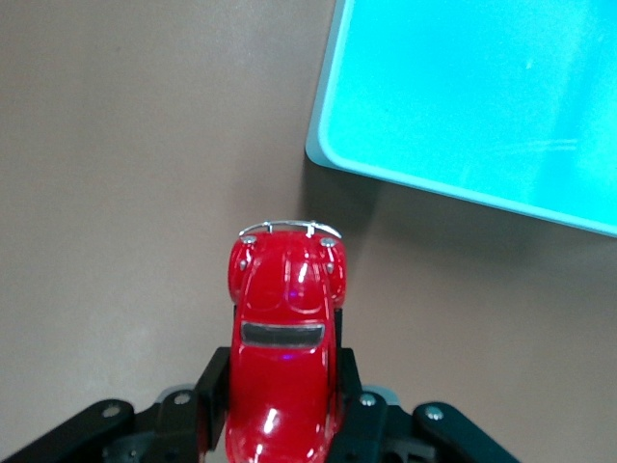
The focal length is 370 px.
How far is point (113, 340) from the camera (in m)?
0.254
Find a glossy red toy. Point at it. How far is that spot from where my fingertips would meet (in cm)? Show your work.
Where the fingertips would meet: at (286, 368), depth ≈ 16.4 cm
Glossy red toy: at (285, 275), depth ≈ 13.4 cm
Forward = object depth − fingertip depth = 13.4 − 16.4 = -3.0 cm
Right of the fingertips ≈ 0.2 cm
Down from the fingertips ≈ -4.5 cm
Distance = √(forward² + right² + down²) = √((-3.0)² + 0.2² + (-4.5)²) = 5.4 cm
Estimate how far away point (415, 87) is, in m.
0.269
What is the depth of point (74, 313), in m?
0.247
